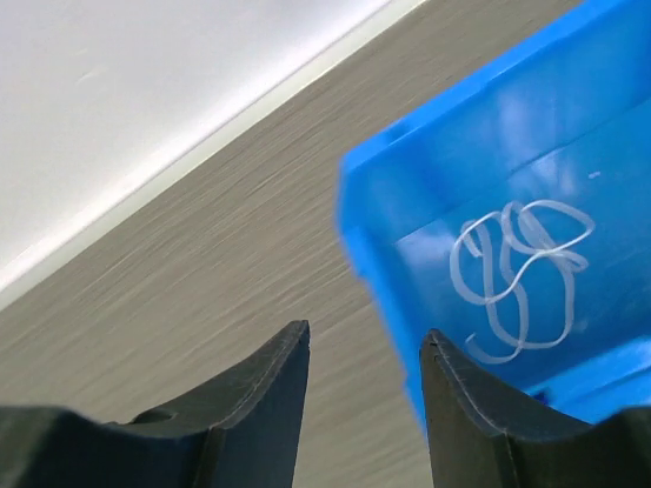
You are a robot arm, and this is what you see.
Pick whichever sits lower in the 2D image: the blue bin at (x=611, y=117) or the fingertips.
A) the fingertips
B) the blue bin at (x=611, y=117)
A
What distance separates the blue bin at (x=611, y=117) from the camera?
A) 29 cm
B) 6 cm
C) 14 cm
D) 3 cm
A
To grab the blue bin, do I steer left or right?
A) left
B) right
B
